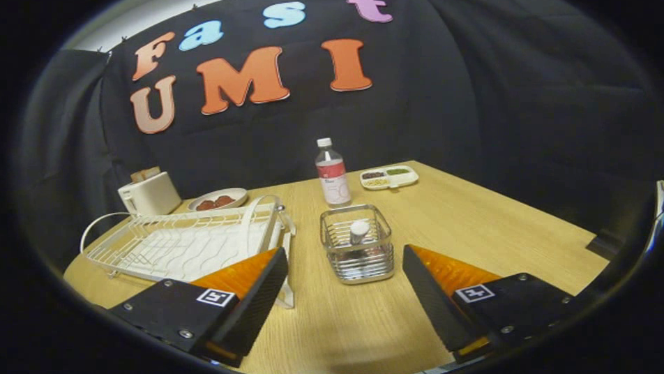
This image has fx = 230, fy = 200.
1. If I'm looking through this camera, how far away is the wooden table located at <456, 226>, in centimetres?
approx. 33.8 cm
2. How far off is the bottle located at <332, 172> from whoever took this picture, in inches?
approx. 19.3 in
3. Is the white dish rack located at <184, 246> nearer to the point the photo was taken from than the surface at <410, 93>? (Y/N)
Y
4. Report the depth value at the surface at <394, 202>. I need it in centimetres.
approx. 48.4 cm
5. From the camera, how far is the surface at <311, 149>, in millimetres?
approx. 769 mm
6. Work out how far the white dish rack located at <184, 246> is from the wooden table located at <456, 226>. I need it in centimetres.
approx. 52.6 cm
